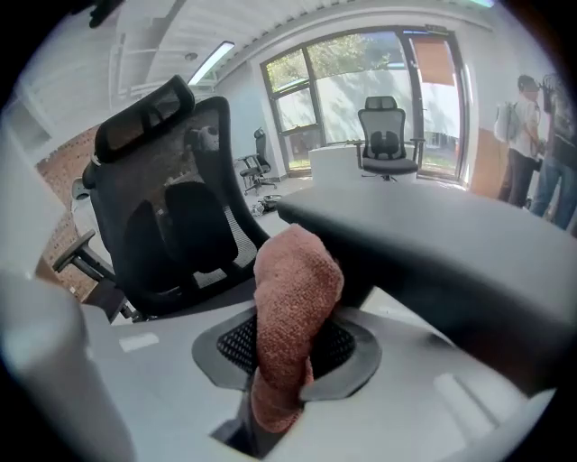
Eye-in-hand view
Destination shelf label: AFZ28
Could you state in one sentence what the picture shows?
The picture shows a wrist-mounted or hand-held gripper's view of a soft, reddish-brown item in an office furnished with desks and mesh chairs.

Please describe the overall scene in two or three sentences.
The scene is a bright, white-walled office seen through a wide-angle lens, with a gripper holding a soft, reddish-brown item in the foreground. Black mesh office chairs stand near pale desks, and large windows at the back show greenery outside. People are standing at the right side of the room.

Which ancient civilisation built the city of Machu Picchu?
Machu Picchu was built by the Inca civilisation.

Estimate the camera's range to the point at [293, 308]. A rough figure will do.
6 cm.

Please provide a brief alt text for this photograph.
A gripper holds a reddish-brown fabric item in a bright office with desks and chairs.

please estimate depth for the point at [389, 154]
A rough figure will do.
116 cm.

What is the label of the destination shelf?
AFZ28

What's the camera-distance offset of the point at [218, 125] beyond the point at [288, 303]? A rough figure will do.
23 cm.

